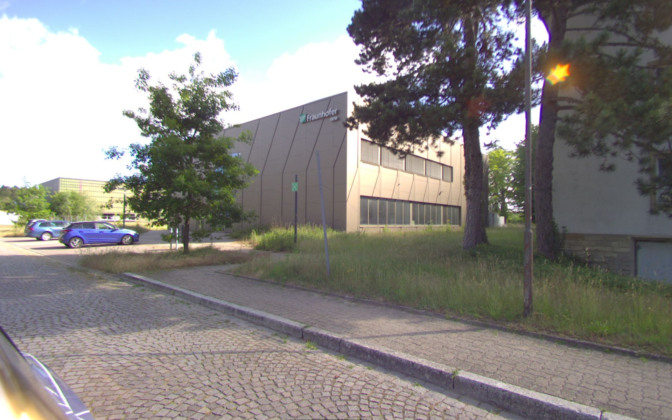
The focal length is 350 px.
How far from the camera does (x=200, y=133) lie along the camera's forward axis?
1382 cm

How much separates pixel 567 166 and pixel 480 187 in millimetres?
5510

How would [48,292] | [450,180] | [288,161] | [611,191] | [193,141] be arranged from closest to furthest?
[48,292] → [193,141] → [611,191] → [288,161] → [450,180]

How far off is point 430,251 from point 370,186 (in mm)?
12679

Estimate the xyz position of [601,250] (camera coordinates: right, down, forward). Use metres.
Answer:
(11.19, 1.69, 14.44)

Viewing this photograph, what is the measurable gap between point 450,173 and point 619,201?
23512 mm

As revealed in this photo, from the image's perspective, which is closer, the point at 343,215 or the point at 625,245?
the point at 625,245

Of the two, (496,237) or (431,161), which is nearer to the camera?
(496,237)

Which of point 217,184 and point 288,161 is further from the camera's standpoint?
point 288,161

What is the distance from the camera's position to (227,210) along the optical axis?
1325cm

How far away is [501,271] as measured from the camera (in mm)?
8678

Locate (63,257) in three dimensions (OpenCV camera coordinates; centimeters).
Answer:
(-1200, 211, 1569)

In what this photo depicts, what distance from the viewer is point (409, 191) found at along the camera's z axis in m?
29.7

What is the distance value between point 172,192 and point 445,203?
29.5m

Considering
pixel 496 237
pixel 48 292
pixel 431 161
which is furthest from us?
pixel 431 161

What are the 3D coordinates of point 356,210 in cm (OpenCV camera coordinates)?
(180, 15, 2430)

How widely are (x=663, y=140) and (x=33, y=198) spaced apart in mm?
44403

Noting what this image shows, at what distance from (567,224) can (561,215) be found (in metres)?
0.46

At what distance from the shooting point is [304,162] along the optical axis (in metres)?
26.4

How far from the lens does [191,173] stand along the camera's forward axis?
35.7ft

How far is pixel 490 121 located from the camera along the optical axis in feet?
27.8

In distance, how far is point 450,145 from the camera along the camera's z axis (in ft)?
30.5

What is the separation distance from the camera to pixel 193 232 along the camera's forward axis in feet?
44.9
